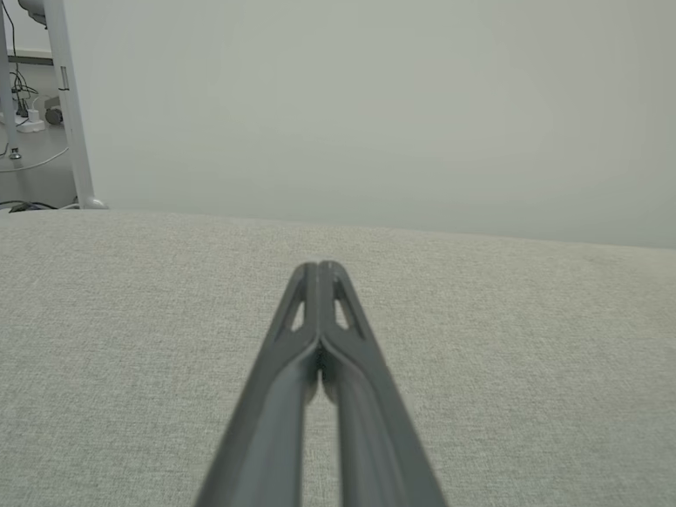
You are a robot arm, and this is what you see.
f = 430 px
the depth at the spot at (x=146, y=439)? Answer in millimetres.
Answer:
It's 226 millimetres away.
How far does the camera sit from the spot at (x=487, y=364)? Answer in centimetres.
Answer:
Approximately 30.9 centimetres.
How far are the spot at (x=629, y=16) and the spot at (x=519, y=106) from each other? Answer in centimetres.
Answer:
They're about 17.4 centimetres apart.
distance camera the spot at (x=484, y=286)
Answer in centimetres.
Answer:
Close to 39.6 centimetres.
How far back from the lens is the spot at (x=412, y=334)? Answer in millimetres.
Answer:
That's 324 millimetres.
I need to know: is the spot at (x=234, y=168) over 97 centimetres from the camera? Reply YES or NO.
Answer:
NO
